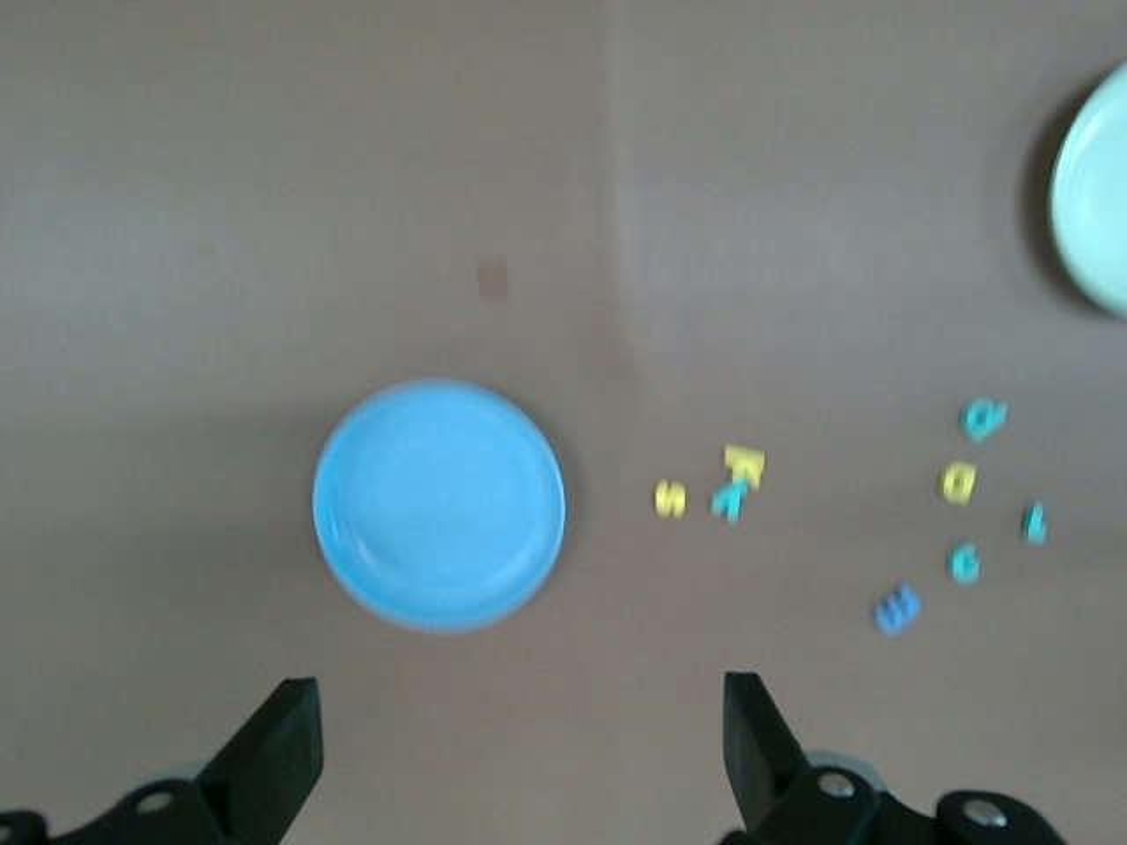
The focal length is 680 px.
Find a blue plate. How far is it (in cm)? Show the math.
Location: (435, 484)
Endpoints: (314, 506), (564, 506)
Size in the image = 564 - 314 = 250 px
Physical size ~ 19.8 cm
Depth = focal length * physical size / size in the image = 680 * 19.8 / 250 = 53.9 cm
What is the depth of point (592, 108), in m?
0.519
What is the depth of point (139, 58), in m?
0.505
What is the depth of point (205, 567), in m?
0.566
